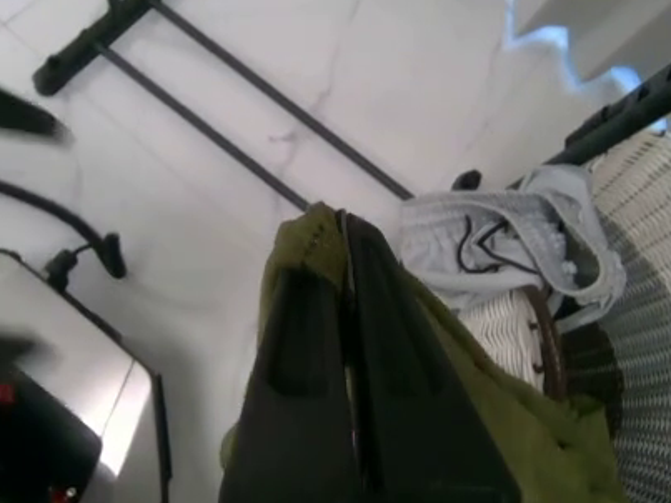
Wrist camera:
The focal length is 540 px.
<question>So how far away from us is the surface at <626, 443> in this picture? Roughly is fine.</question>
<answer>80cm</answer>
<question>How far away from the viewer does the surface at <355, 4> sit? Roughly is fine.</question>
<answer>114cm</answer>
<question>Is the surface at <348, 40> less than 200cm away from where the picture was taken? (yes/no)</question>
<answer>yes</answer>
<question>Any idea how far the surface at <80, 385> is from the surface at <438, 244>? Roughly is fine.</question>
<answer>44cm</answer>
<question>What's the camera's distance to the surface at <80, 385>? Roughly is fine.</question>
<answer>60cm</answer>
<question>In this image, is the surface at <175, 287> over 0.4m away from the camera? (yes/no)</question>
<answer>yes</answer>
